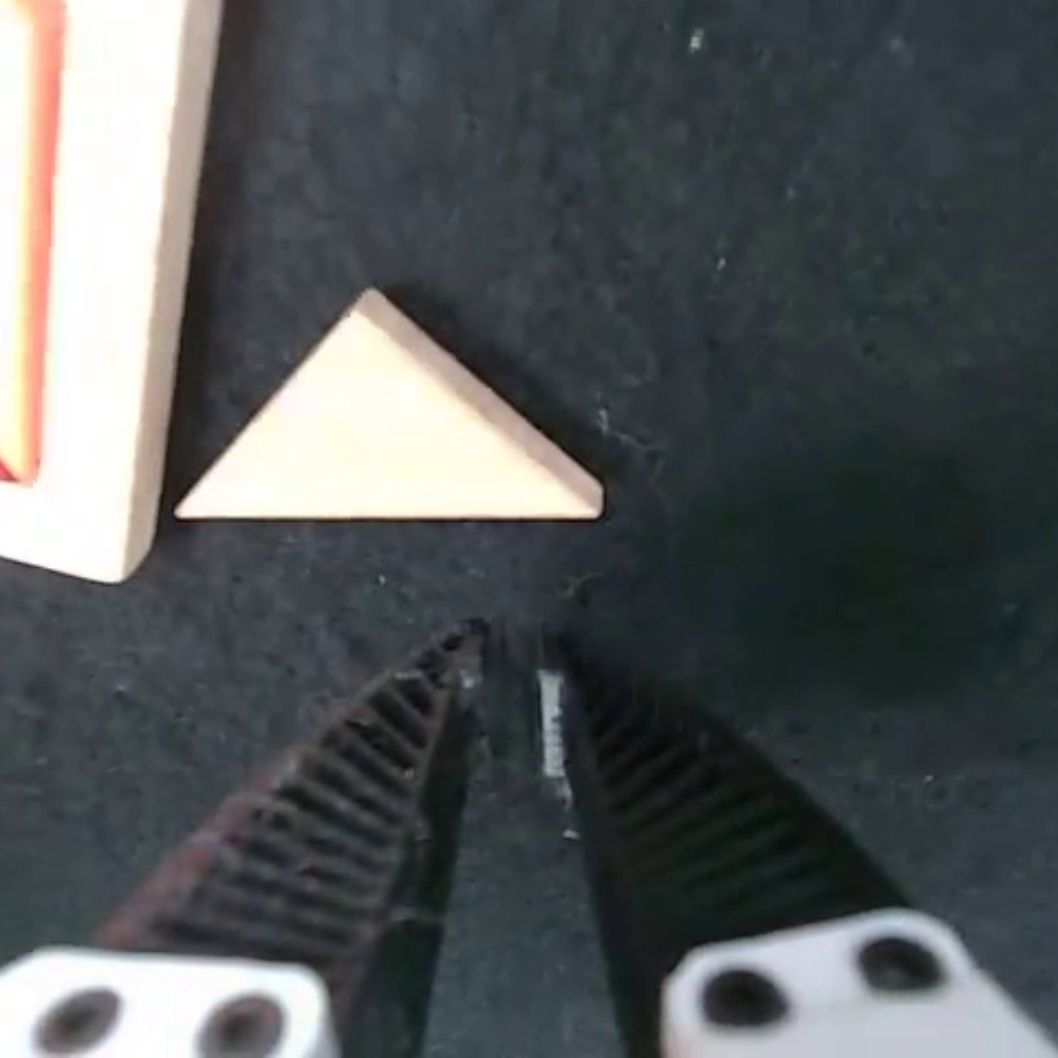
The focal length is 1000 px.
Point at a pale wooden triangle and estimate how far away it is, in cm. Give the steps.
Location: (391, 428)
Endpoints: (390, 300), (390, 519)
Span in the image = 519 - 300 = 219 px
True span ≈ 2.5 cm
Depth = focal length · true span / span in the image = 1000 · 2.5 / 219 = 11.4 cm
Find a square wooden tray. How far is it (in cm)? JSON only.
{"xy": [126, 267], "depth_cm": 10.5}
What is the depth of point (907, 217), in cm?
10.6
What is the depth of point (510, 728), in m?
0.14
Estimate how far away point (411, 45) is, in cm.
9.8
